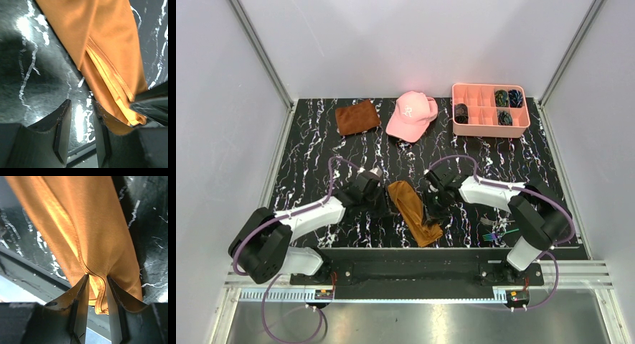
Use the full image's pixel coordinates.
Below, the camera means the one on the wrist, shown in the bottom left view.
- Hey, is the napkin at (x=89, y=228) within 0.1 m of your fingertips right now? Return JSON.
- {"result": true}
